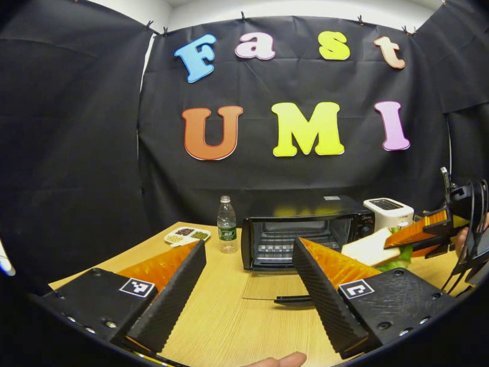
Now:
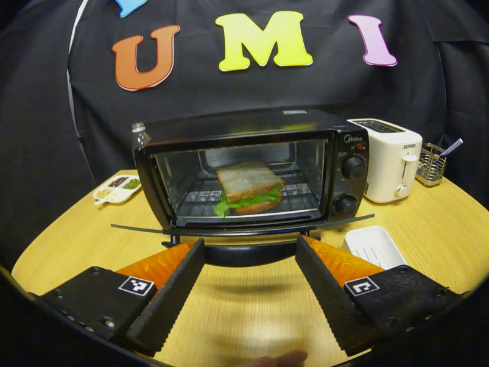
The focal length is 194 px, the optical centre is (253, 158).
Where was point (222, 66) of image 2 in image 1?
[275, 152]
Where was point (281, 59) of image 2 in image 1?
[321, 149]
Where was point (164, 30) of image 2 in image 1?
[229, 109]
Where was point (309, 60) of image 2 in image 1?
[341, 150]
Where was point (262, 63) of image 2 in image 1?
[306, 151]
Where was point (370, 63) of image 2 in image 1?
[388, 149]
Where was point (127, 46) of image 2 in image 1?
[196, 116]
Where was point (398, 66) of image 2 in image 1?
[411, 147]
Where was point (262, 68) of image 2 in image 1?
[306, 156]
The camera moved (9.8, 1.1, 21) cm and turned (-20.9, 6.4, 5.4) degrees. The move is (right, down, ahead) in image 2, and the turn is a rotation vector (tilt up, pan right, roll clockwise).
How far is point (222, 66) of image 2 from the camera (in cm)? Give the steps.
Same point in image 1: (275, 152)
Lens distortion: too large to triangulate
Depth by eye ≈ 60.5 cm
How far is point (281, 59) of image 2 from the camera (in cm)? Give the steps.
Same point in image 1: (321, 149)
Lens distortion: too large to triangulate
Depth by eye ≈ 59.7 cm
